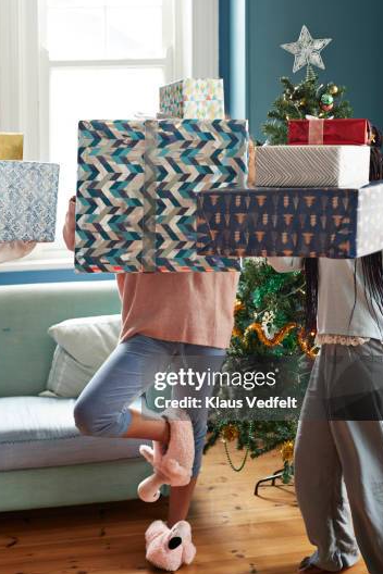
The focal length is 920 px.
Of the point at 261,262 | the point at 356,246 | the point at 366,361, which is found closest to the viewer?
the point at 356,246

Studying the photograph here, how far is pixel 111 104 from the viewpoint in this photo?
454 centimetres

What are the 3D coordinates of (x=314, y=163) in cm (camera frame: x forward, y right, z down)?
(119, 16, -16)

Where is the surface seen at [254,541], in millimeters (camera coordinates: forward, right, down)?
(3273, 222, 906)

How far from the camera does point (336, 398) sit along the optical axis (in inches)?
100

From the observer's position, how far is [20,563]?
3.09 m

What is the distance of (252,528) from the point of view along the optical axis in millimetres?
3390

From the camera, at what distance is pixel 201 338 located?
109 inches

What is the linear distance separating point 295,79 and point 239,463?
1796 millimetres

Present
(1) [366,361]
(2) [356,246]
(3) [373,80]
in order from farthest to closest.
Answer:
(3) [373,80] > (1) [366,361] > (2) [356,246]

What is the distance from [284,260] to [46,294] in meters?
1.87

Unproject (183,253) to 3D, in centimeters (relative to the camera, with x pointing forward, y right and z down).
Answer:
(133, -1, -5)

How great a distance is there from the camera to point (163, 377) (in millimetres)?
1968

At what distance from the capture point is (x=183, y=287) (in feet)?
8.98

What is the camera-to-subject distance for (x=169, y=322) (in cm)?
275

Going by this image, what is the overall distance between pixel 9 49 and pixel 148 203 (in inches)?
130

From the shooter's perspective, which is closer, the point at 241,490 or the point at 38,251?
the point at 241,490

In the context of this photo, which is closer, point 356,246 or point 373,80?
point 356,246

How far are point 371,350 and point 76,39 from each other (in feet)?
8.70

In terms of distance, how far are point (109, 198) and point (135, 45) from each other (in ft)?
11.2

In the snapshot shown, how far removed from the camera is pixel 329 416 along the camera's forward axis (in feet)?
9.06

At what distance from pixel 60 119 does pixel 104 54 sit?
15.2 inches
